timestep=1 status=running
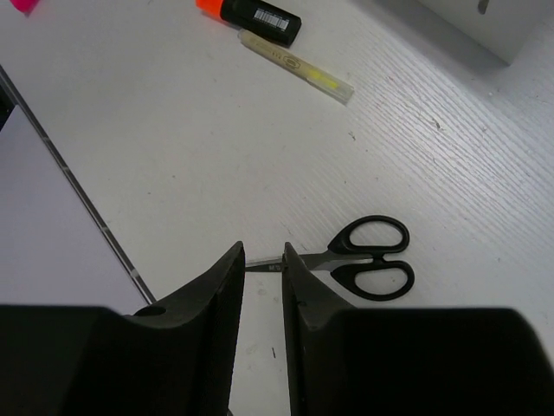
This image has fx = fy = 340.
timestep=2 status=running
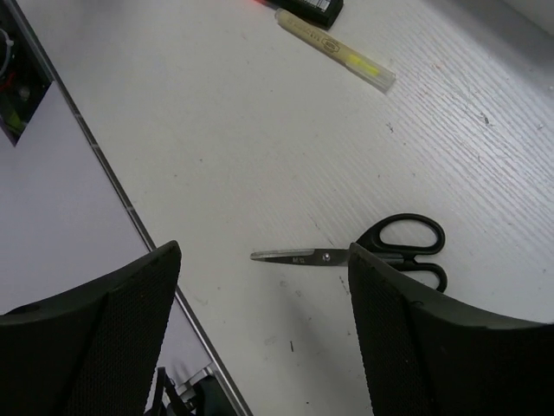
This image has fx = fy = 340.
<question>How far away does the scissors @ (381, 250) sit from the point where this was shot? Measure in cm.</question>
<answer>The camera is 25 centimeters from the scissors @ (381, 250).</answer>
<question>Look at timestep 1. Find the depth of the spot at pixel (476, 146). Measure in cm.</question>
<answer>Approximately 24 centimeters.</answer>
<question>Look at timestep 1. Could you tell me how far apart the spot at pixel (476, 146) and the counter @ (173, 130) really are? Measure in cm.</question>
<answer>About 27 centimeters apart.</answer>
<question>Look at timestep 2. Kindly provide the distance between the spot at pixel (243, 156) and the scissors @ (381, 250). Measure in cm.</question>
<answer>Around 15 centimeters.</answer>
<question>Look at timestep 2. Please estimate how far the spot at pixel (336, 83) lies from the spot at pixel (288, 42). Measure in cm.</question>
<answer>Approximately 6 centimeters.</answer>
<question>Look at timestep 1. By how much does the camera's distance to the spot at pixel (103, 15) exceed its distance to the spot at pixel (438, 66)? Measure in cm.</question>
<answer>13 centimeters farther.</answer>
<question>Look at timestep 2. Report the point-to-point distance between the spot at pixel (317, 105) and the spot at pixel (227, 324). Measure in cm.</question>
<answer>Best guess: 21 centimeters.</answer>
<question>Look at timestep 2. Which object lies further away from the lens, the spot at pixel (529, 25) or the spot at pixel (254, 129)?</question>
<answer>The spot at pixel (254, 129) is further.</answer>
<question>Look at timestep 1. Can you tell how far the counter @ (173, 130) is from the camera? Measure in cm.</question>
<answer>34 centimeters from the camera.</answer>
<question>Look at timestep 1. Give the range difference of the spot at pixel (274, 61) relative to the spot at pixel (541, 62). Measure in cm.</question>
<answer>7 centimeters, approximately.</answer>
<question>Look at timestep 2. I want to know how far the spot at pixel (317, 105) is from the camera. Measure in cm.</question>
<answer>The depth is 28 centimeters.</answer>
